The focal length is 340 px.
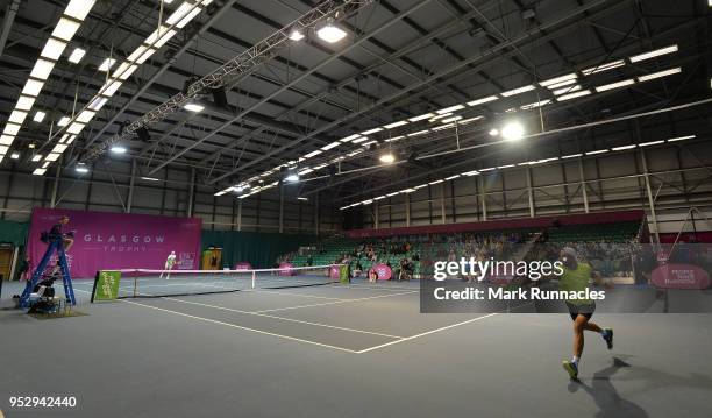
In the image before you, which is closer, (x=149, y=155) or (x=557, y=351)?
(x=557, y=351)

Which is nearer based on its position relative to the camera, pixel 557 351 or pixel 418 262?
pixel 557 351

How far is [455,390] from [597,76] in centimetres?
1874

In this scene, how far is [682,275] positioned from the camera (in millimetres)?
14070

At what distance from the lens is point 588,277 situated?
4918 mm

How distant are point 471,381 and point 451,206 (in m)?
29.1

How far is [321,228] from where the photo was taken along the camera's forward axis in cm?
3828

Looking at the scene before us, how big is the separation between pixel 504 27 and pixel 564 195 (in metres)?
18.3

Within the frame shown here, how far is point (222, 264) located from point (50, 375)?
88.5 ft

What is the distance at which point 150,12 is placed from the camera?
1102 centimetres

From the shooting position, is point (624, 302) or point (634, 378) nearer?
point (634, 378)

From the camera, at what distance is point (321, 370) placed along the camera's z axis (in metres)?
4.45

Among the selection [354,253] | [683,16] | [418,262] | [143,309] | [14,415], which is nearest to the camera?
[14,415]

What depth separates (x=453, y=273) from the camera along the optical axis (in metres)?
19.9

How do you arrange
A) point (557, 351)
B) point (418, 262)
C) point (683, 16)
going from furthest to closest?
1. point (418, 262)
2. point (683, 16)
3. point (557, 351)

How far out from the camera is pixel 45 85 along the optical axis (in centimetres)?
1546

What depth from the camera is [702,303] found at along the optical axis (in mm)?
10422

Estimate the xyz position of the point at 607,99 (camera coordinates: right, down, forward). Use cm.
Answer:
(1491, -647, 1989)

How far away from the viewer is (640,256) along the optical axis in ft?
53.0

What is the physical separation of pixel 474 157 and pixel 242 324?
77.9 feet

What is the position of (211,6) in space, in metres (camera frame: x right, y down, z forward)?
(-4.64, -6.48, 10.77)

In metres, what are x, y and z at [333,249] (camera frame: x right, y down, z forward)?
(-2.16, 3.87, 31.98)

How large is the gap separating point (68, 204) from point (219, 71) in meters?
20.0
